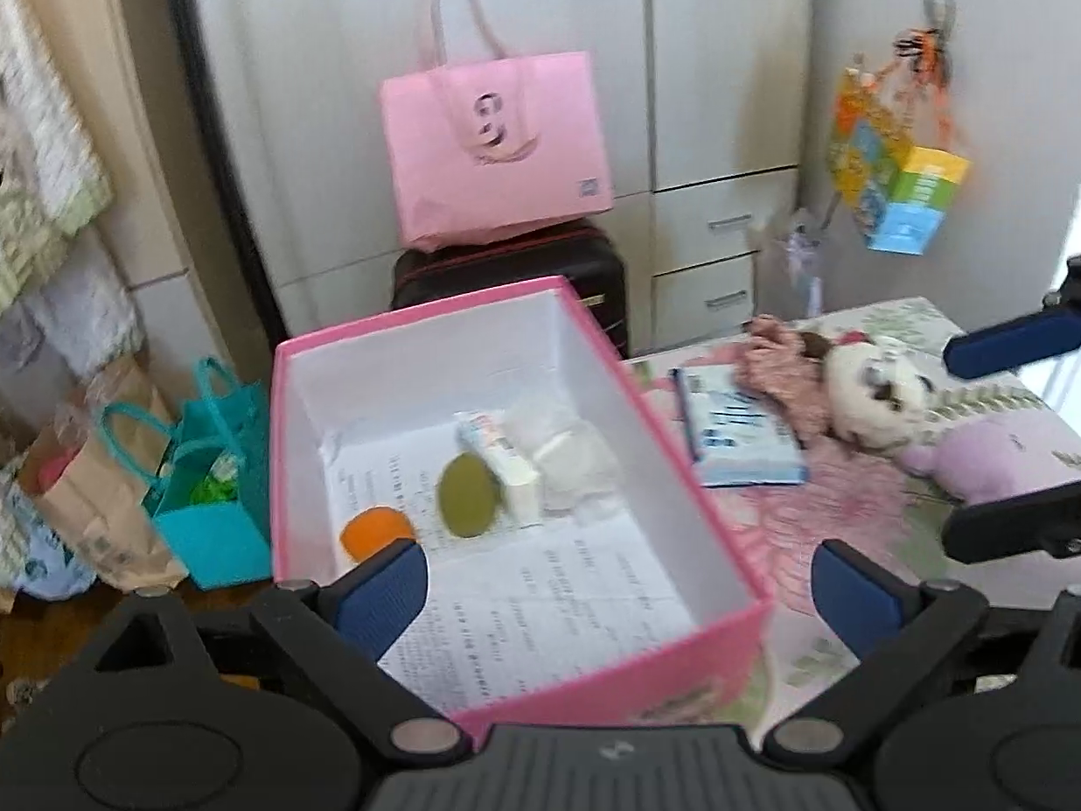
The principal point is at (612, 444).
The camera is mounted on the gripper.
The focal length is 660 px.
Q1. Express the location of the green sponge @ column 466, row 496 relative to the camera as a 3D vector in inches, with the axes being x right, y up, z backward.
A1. -3.6, -2.5, -15.9

